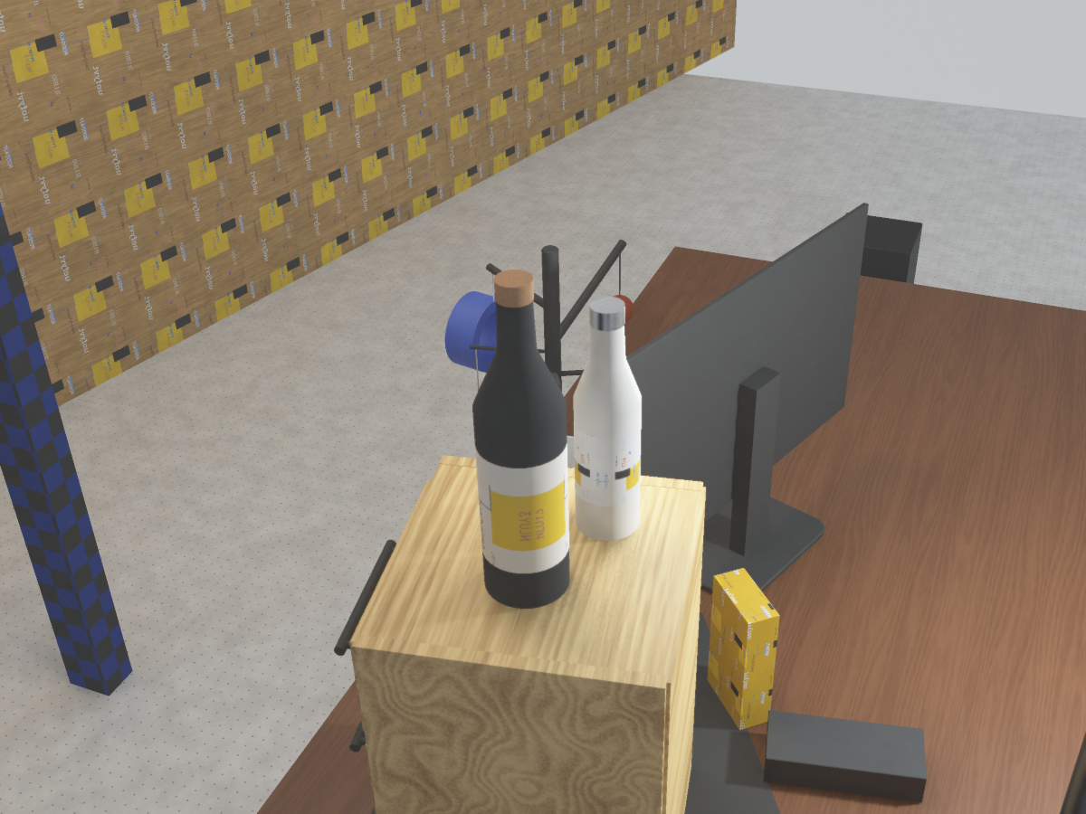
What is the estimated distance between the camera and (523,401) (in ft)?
3.292

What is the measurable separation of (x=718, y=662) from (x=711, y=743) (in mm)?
96

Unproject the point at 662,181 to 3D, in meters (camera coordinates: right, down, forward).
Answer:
(0.444, -0.843, 4.798)

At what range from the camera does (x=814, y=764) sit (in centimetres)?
141.7

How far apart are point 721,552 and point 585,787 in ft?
2.304

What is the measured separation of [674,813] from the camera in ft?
4.075

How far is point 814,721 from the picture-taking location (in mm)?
1468

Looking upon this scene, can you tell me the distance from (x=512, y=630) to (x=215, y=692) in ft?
5.788

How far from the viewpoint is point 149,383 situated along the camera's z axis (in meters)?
3.699

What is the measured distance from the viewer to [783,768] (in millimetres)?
1429

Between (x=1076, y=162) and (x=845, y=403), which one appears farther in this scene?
(x=1076, y=162)

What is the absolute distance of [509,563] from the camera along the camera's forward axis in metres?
1.085

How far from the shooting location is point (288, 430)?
11.421 feet

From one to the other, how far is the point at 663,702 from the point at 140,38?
295.1cm

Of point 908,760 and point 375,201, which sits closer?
point 908,760

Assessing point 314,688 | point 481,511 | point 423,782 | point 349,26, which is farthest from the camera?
point 349,26

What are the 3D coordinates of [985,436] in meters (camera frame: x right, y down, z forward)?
(0.688, 0.046, 1.999)
